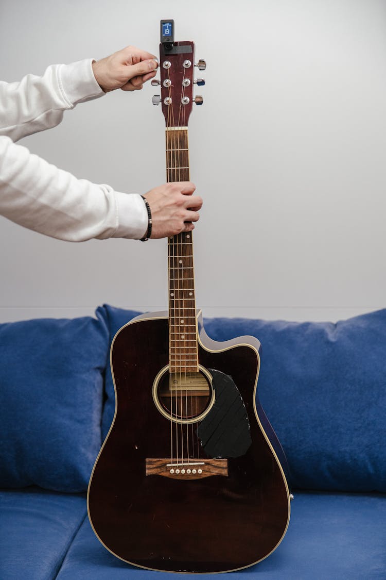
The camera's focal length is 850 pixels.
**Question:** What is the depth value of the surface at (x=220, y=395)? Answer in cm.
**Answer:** Looks like 165.5 centimeters.

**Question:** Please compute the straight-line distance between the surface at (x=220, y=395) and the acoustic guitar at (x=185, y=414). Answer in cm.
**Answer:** Best guess: 8.0 centimeters.

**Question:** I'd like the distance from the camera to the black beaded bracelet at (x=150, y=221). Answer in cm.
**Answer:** Somewhere near 154.5 centimeters.

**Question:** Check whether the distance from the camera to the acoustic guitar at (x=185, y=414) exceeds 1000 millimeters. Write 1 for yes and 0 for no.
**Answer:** 1

